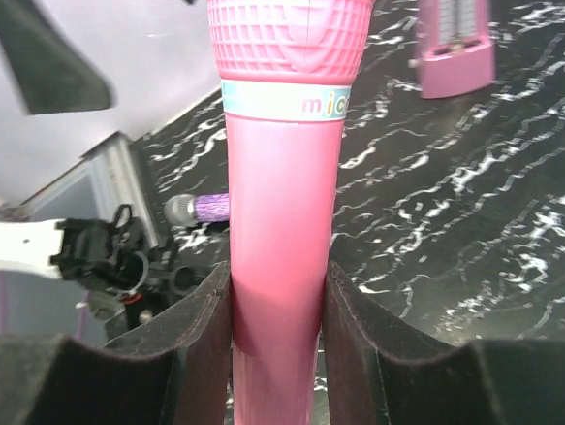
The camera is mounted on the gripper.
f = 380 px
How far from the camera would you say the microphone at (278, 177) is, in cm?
It's roughly 10 centimetres from the lens.
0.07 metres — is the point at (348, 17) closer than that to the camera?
No.
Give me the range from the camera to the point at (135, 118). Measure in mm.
About 743 millimetres.
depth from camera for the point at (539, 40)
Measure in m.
Somewhere near 0.51 metres.
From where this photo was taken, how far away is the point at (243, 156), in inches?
It's roughly 4 inches from the lens.
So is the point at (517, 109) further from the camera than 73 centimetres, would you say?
No.
